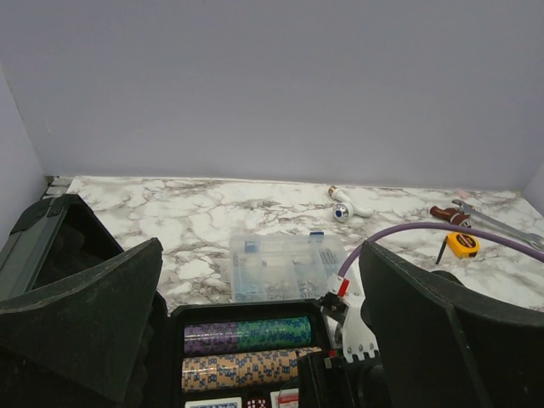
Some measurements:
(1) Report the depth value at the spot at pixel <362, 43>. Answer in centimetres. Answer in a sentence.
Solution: I'd estimate 59.9 cm.
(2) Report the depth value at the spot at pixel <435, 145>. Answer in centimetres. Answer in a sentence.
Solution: I'd estimate 76.5 cm.
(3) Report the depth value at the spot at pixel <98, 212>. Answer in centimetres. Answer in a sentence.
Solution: I'd estimate 63.2 cm.
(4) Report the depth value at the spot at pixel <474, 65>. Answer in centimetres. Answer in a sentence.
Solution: I'd estimate 64.7 cm.
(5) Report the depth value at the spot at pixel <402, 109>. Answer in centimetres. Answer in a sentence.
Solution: I'd estimate 69.5 cm.
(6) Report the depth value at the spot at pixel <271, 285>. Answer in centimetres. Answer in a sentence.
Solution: I'd estimate 52.0 cm.
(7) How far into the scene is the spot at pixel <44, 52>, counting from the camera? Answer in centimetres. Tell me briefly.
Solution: Maybe 55.4 cm.
